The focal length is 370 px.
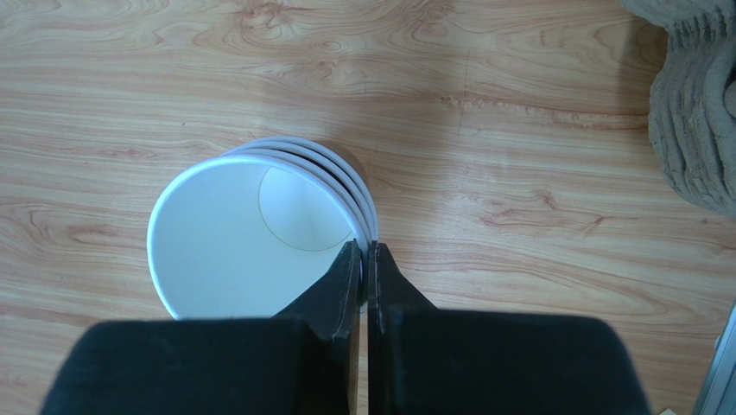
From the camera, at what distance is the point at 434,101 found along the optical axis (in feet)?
0.875

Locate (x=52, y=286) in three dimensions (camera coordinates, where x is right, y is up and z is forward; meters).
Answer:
(-0.310, -0.081, 0.367)

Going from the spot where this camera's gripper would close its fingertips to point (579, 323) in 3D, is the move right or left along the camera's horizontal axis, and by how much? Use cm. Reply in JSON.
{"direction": "right", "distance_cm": 2.0}

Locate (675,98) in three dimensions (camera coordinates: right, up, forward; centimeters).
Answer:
(15.8, 5.4, 18.7)

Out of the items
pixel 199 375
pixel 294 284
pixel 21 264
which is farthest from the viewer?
pixel 21 264

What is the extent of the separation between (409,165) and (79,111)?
0.283m

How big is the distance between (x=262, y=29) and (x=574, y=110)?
22.9 centimetres

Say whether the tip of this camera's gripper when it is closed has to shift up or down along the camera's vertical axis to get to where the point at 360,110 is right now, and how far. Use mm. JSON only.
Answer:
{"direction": "up", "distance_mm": 88}

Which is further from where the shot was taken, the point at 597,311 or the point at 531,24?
the point at 597,311

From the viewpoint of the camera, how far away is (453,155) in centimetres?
27.3

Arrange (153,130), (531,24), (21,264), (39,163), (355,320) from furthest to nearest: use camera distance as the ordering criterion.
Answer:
(21,264) → (39,163) → (153,130) → (531,24) → (355,320)

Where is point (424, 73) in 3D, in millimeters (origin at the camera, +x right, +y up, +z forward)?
(43, 93, 263)

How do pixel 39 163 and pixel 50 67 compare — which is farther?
pixel 39 163

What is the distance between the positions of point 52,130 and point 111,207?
0.268 feet

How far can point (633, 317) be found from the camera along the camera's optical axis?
0.282 m

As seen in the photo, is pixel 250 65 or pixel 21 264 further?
pixel 21 264

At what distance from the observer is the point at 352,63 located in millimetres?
269

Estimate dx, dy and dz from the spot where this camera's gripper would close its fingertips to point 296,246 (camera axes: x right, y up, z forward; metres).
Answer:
(-0.032, -0.003, 0.031)

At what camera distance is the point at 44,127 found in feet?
1.061

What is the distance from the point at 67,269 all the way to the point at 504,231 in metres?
0.405

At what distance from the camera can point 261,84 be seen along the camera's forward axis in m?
0.283

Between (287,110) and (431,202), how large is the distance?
131 mm

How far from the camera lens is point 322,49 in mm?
270

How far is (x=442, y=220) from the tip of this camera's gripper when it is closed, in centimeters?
15.1

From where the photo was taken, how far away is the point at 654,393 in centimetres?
29.4

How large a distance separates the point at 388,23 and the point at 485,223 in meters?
0.161

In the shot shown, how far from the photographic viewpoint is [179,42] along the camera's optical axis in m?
0.286
